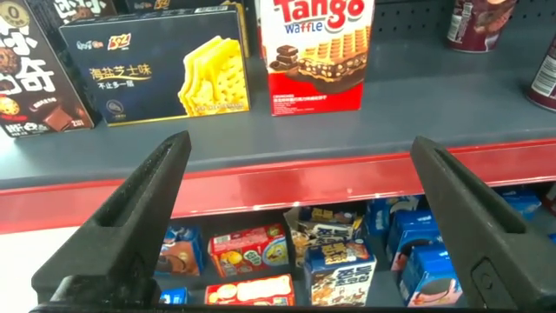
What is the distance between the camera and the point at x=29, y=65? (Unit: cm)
27
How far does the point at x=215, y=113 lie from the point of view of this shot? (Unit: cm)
31
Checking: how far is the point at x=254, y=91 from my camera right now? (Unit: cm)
34
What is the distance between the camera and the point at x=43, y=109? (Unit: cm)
29
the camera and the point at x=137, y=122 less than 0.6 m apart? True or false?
True
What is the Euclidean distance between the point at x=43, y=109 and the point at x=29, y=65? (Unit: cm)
5
